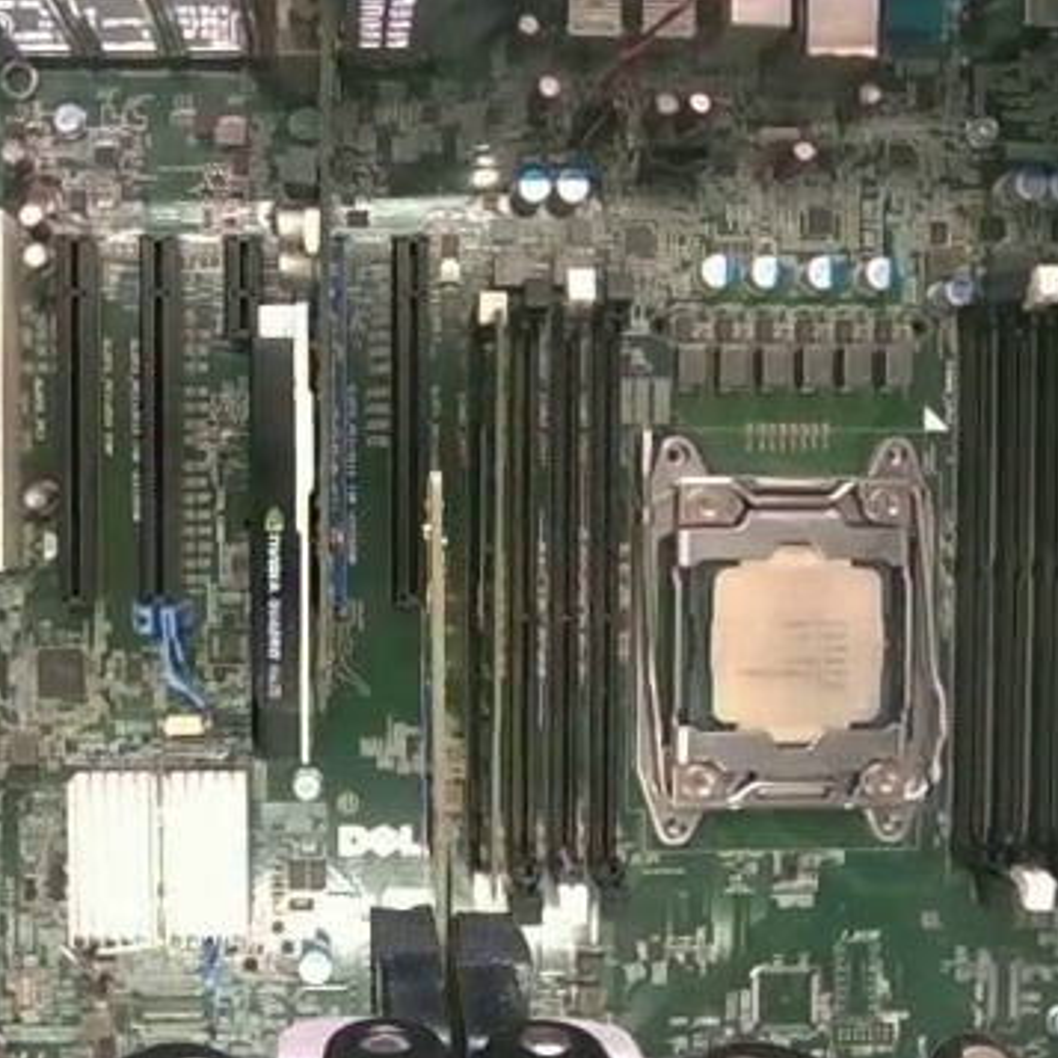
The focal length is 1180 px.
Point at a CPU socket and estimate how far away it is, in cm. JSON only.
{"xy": [789, 641], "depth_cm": 29.0}
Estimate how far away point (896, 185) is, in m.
0.29
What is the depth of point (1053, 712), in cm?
29.6
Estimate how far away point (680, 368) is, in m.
0.29
